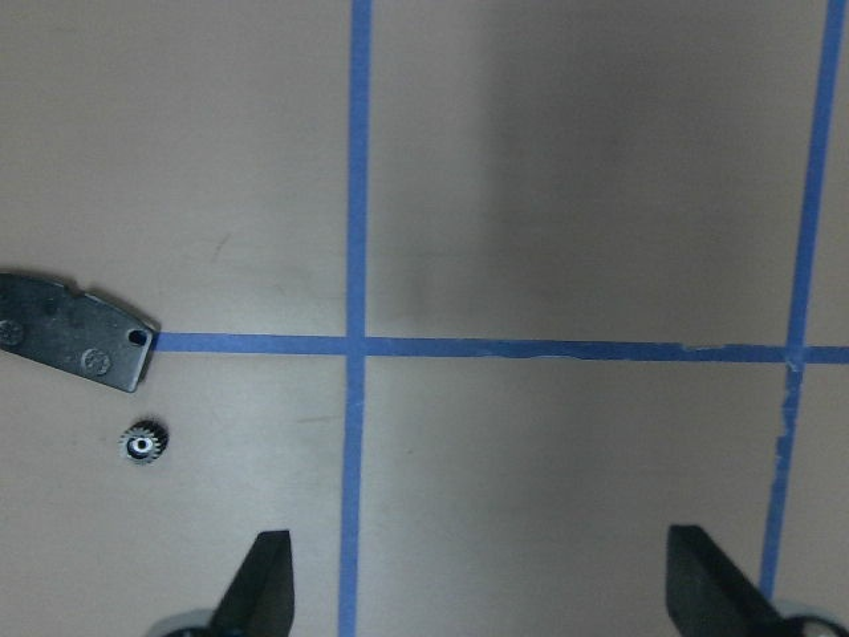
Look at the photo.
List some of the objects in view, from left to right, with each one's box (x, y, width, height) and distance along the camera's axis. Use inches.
black metal plate: [0, 273, 155, 120], 12.2 in
small black gear: [119, 419, 49, 45], 12.8 in

